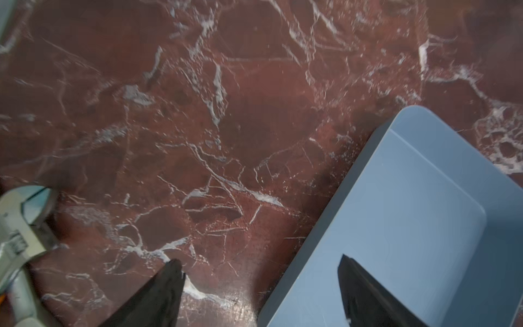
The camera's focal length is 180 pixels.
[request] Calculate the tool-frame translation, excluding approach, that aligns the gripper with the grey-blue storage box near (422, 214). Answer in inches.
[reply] 7.0 inches to the right and 2.0 inches down
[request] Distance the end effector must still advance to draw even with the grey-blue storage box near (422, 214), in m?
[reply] roughly 0.095 metres
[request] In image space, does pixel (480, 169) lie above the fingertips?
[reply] yes
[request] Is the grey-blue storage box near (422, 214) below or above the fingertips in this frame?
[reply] above
